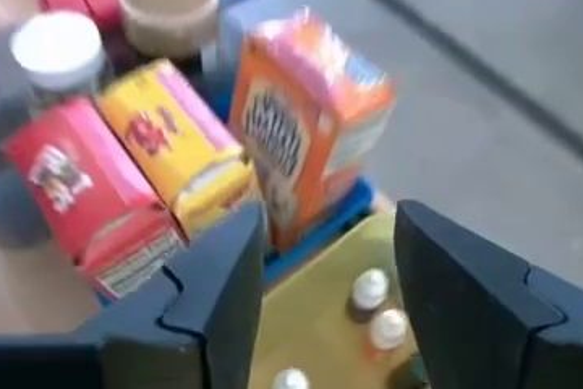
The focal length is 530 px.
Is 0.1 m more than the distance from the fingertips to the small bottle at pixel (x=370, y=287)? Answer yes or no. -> no
